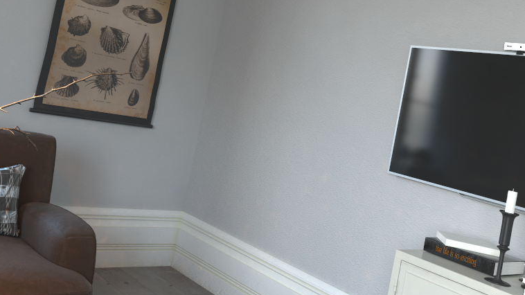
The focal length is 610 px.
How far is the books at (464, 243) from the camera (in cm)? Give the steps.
Endpoints: (436, 236), (499, 250)
Physical size ≈ 23.8 cm
Apparent size = √((499 − 436)² + (250 − 236)²) = 65 px
Distance from the camera = focal length × physical size / apparent size = 610 × 23.8 / 65 = 223.4 cm
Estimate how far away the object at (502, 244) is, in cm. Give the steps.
Endpoints: (509, 190), (498, 284)
Physical size ≈ 31.1 cm
Apparent size = √((509 − 498)² + (284 − 190)²) = 95 px
Distance from the camera = focal length × physical size / apparent size = 610 × 31.1 / 95 = 199.7 cm
